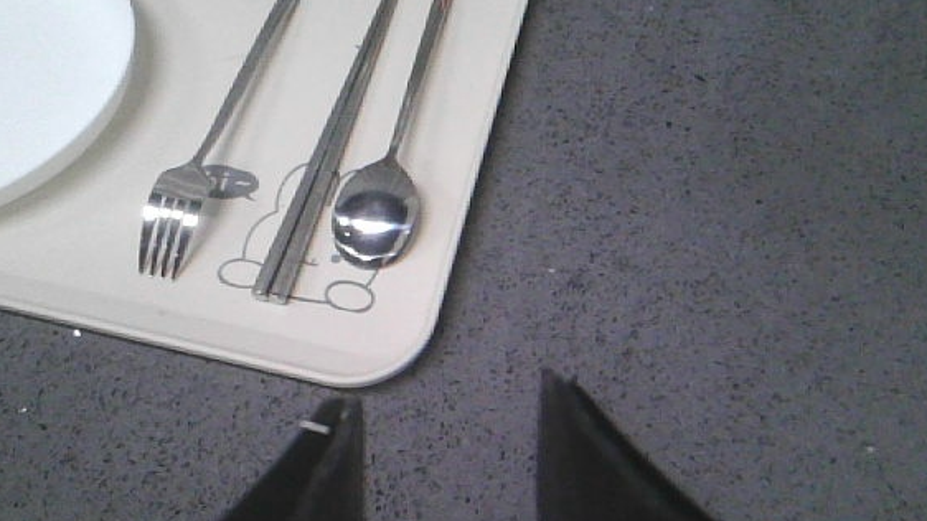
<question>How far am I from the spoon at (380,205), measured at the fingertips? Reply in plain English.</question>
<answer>0.242 m.</answer>
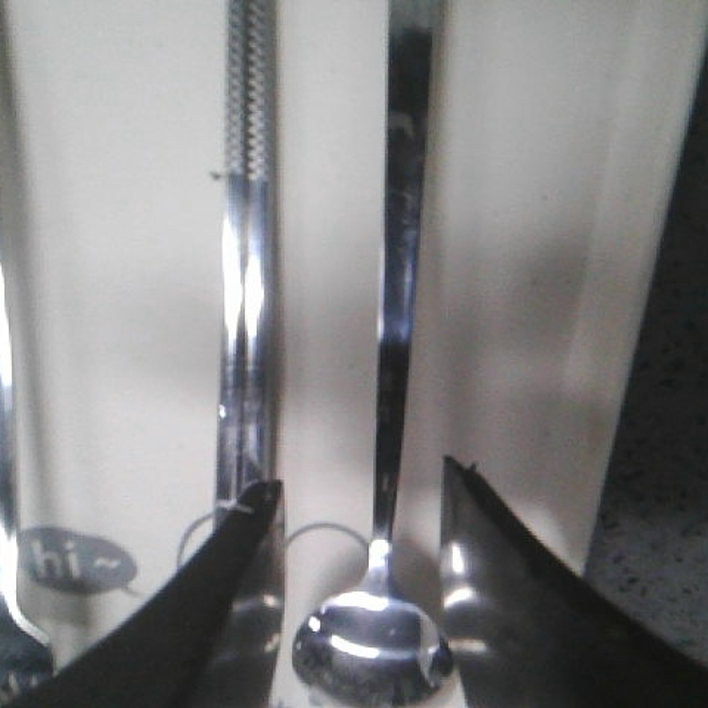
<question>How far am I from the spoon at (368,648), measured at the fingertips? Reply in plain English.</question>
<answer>0.055 m.</answer>
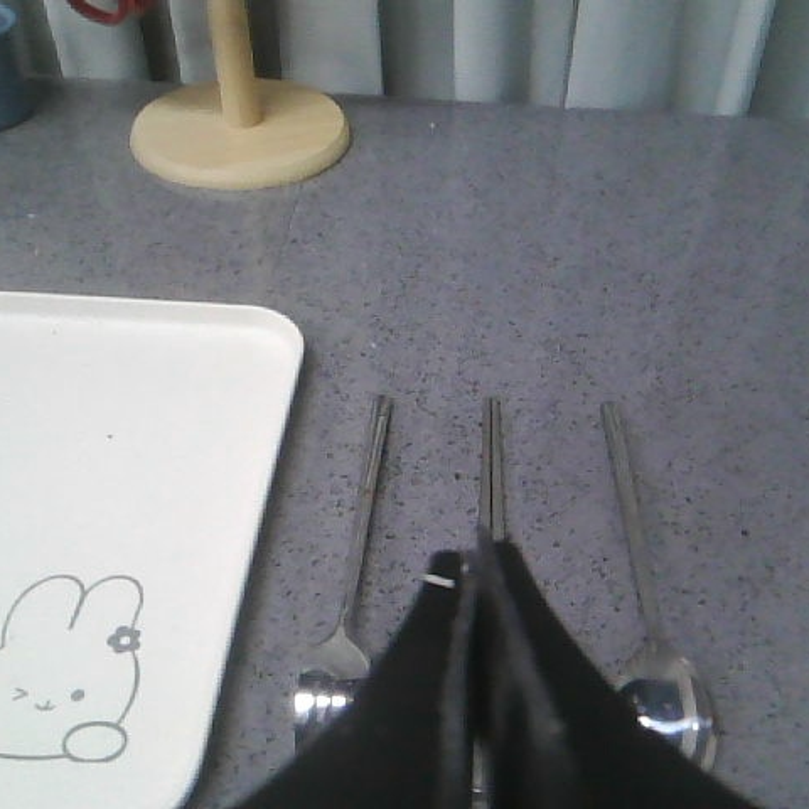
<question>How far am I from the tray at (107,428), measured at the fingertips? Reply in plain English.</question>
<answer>0.315 m.</answer>
